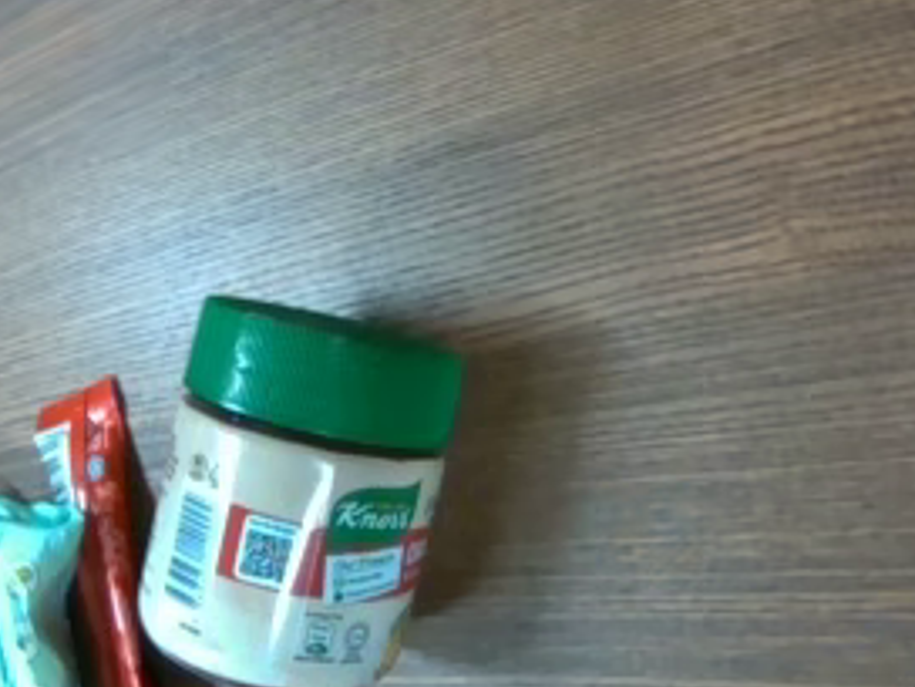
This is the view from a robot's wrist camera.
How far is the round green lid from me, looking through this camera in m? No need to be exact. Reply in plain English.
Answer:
Looking through the camera, the round green lid is about 0.24 m away.
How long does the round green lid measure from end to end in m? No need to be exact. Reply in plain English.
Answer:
Measured along its longest side, the round green lid is about 0.06 m.
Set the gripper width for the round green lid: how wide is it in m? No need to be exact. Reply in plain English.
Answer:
The real width of the round green lid is roughly 0.03 m.
